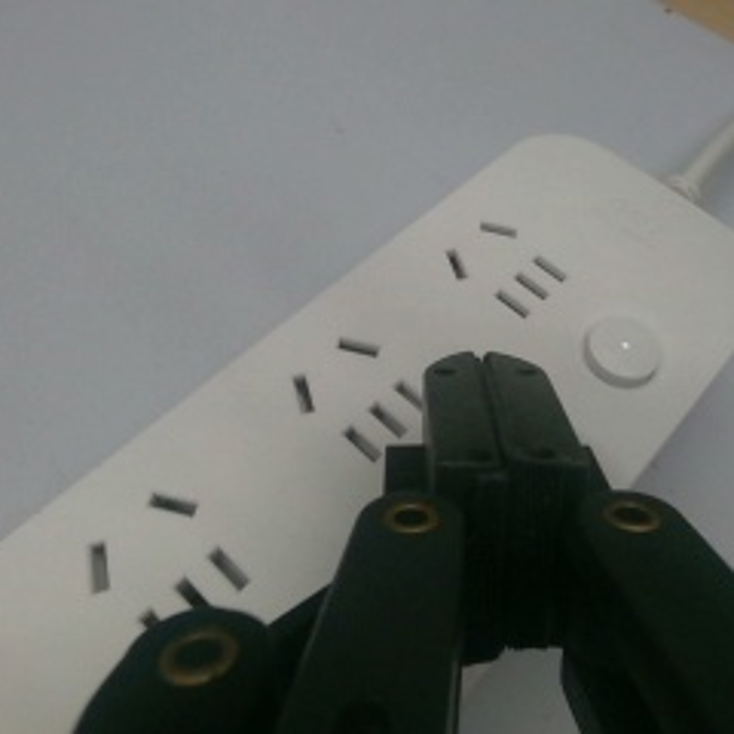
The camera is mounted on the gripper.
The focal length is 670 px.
The width of the round white button at (x=625, y=356) is 1.4 cm.
From where the picture was taken, the round white button at (x=625, y=356) is about 12.6 cm away.
